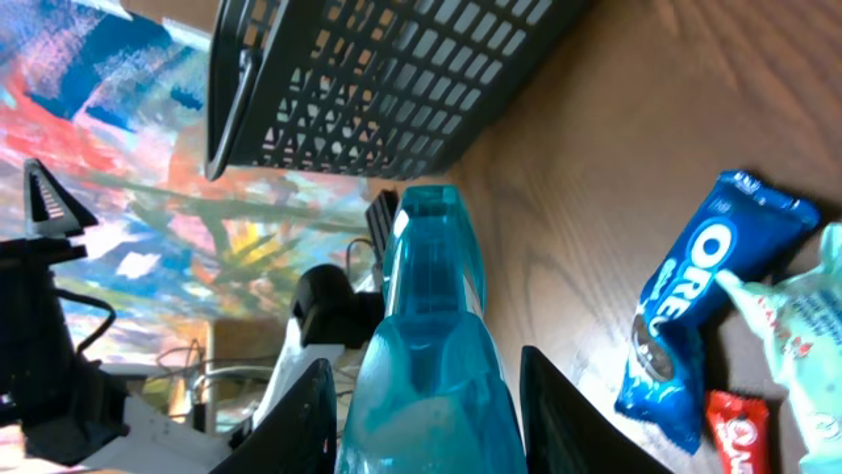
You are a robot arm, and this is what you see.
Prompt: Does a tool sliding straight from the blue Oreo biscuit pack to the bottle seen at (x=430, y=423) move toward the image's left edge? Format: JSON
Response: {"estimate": "yes"}

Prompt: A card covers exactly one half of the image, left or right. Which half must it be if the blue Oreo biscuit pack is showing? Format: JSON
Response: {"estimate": "left"}

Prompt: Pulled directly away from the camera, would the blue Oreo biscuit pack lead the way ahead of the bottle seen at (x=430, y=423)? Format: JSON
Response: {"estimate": "yes"}

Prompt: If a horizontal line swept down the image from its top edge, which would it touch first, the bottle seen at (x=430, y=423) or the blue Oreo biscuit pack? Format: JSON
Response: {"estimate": "the blue Oreo biscuit pack"}

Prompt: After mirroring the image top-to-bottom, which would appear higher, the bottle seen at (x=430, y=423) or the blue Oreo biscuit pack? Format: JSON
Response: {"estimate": "the bottle"}

